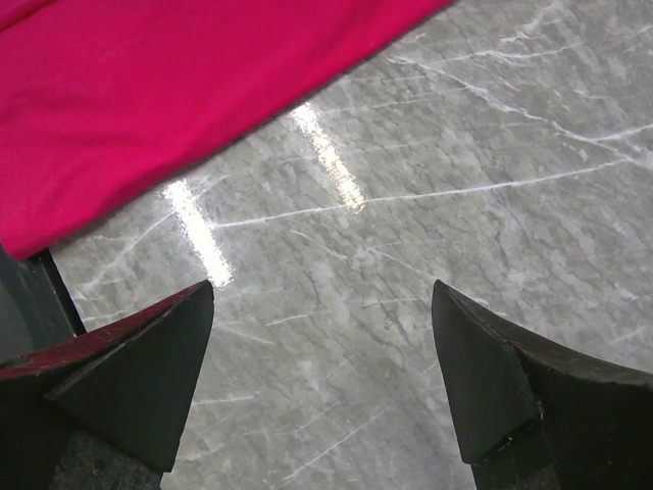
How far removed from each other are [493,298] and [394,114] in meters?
0.155

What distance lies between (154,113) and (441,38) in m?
0.231

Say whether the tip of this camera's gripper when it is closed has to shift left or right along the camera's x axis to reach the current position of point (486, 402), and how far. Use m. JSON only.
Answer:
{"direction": "right", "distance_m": 0.041}

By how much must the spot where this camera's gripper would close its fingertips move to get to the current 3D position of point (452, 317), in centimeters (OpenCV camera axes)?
(4.2, 0.5, -2.6)

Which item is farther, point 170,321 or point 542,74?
point 542,74

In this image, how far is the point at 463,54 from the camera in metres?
0.311

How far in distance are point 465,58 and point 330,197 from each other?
0.153m

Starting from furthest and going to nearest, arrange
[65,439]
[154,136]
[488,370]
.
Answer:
[154,136], [488,370], [65,439]

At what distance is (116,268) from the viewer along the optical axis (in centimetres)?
29.9

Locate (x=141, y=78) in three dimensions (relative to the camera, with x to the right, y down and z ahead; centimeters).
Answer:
(-15.1, -12.8, 31.0)

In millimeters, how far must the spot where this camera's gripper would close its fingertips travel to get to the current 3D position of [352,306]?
144

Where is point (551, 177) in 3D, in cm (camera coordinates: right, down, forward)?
(16.2, -4.9, 29.7)

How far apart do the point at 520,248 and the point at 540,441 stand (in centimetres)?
24.4

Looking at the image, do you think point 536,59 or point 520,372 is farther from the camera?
point 536,59

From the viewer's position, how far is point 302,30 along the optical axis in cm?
30.8

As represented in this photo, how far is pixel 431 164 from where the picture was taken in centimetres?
30.1

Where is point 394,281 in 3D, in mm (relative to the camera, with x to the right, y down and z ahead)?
(43, 28, 291)

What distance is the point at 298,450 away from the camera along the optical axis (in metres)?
0.278

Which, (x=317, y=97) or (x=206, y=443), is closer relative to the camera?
(x=206, y=443)

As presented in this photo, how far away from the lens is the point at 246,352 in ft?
0.944

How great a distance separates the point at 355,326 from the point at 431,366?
2.37 inches

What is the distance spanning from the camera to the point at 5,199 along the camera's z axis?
0.957 ft

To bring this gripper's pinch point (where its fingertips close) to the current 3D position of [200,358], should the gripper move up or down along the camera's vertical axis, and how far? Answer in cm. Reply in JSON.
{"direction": "down", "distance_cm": 2.1}

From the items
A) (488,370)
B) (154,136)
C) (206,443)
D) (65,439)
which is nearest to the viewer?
(65,439)

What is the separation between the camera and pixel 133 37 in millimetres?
316

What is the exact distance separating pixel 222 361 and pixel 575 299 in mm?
257

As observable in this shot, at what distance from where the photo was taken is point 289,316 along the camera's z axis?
290 millimetres
